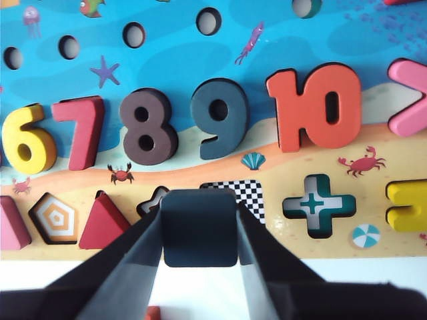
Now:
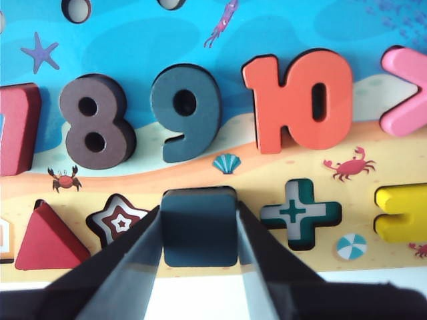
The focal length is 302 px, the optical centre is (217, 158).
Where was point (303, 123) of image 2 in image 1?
[318, 125]
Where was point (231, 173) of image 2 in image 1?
[257, 169]
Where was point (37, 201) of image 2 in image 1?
[98, 191]
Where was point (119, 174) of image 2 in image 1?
[164, 169]
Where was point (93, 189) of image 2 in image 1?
[143, 181]
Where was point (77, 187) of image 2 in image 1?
[130, 180]
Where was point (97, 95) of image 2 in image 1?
[148, 105]
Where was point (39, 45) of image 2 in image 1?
[104, 65]
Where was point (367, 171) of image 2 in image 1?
[378, 167]
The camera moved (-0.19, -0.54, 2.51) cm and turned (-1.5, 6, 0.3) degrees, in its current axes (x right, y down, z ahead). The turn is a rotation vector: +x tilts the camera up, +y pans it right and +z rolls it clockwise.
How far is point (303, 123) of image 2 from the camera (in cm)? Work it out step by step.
Same point in image 1: (318, 125)
Lens distortion: small
Without the rotation = (318, 125) rotated by (1.5, -6, -0.3) degrees = (284, 118)
Shift in x = 284 - 303 = -19 px
Pixels from centre = 284 - 217 = 67 px
Depth = (focal length * move right - pixels from centre * move ahead) / shift = (302 * (-0.19) - 67 * 2.51) / (-19) = (-57.38 - 168.17) / (-19) = -225.55 / (-19) = 11.9 cm
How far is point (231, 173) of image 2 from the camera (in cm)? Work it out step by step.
Same point in image 1: (257, 169)
Lens distortion: small
Without the rotation = (257, 169) rotated by (1.5, -6, -0.3) degrees = (225, 161)
Shift in y = 161 - 173 = -12 px
Pixels from centre = 161 - 158 = 3 px
Depth = (focal length * move down - pixels from centre * move ahead) / shift = (302 * (-0.54) - 3 * 2.51) / (-12) = (-163.08 - 7.53) / (-12) = -170.61 / (-12) = 14.2 cm
